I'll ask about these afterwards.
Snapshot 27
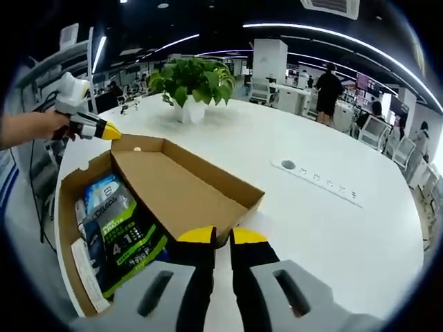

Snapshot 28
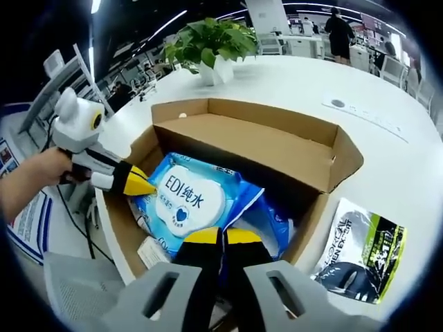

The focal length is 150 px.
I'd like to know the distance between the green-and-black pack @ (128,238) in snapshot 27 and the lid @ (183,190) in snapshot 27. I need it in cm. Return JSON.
{"value_cm": 11.9}
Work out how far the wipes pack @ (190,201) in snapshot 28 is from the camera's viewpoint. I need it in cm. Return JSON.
{"value_cm": 15.3}
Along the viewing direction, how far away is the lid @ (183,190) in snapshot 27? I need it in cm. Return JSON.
{"value_cm": 22.8}
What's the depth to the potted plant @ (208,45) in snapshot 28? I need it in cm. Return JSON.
{"value_cm": 37.8}
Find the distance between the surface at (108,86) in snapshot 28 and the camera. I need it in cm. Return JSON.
{"value_cm": 411.9}
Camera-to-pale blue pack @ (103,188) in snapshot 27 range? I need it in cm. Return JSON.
{"value_cm": 23.3}
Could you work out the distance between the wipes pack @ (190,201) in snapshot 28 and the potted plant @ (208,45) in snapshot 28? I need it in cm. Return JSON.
{"value_cm": 50.1}
